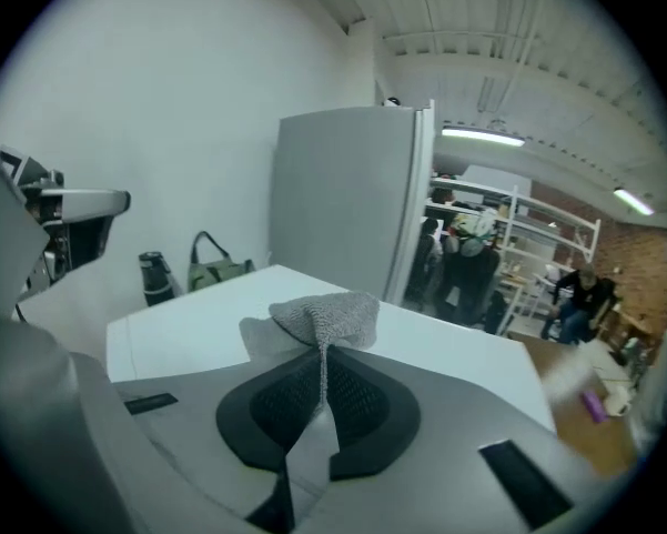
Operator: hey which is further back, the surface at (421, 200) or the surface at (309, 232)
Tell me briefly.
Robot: Looks like the surface at (309, 232).
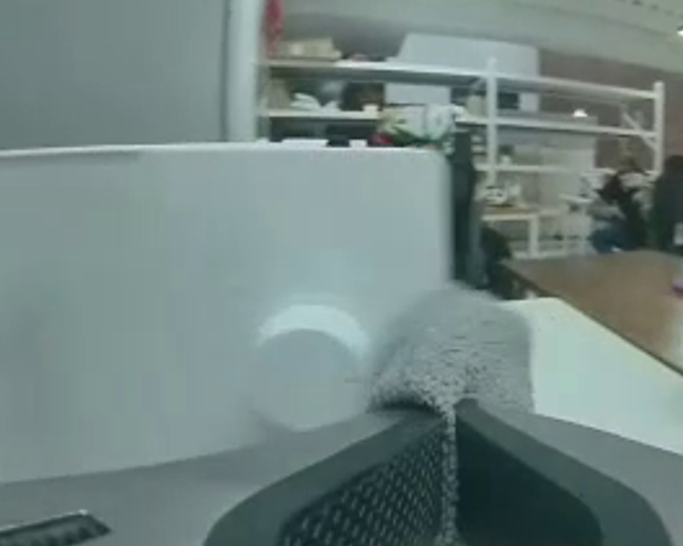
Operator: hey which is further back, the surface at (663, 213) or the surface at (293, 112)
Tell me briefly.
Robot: Looks like the surface at (293, 112).
